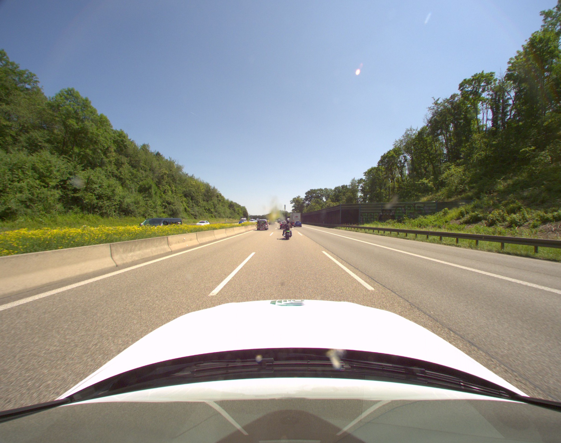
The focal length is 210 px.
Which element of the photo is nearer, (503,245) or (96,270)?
(96,270)

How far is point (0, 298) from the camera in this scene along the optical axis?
4.33 meters

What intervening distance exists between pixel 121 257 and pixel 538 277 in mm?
12577

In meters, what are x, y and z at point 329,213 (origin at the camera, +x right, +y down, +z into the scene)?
(11.35, -1.66, 52.53)

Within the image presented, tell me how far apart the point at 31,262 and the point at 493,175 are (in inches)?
2175

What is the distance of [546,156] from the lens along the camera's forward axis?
30011mm

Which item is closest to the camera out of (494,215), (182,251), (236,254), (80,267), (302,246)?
(80,267)

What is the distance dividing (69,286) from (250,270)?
4395 mm

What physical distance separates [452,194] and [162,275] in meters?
45.0

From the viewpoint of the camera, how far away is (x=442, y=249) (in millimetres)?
10455

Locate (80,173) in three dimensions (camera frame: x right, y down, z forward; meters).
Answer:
(-34.97, -7.95, 35.93)

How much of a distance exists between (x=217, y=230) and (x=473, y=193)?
36483 mm

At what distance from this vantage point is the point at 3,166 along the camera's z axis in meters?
25.4

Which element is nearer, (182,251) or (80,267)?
(80,267)

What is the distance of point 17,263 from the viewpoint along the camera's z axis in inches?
186

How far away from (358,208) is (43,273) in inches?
1596

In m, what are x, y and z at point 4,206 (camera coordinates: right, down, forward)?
(-31.02, -1.56, 23.27)

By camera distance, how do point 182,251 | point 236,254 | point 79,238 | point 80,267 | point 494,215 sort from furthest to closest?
point 494,215 → point 182,251 → point 236,254 → point 79,238 → point 80,267

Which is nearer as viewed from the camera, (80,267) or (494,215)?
(80,267)

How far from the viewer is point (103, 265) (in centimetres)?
679

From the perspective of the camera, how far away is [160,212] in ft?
187

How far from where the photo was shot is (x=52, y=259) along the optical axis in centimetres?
542

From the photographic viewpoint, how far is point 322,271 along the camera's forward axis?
626 centimetres
